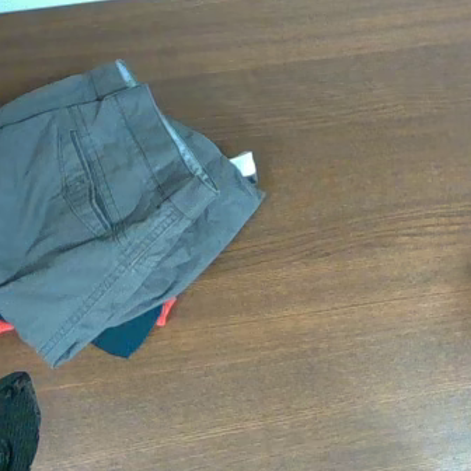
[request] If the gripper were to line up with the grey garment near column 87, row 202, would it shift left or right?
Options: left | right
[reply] left
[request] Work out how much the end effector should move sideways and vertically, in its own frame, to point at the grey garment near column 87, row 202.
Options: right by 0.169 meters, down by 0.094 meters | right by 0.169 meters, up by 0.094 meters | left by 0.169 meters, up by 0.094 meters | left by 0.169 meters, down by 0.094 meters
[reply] left by 0.169 meters, down by 0.094 meters
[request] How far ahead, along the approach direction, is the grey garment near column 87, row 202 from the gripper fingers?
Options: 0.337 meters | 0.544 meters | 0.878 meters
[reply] 0.337 meters
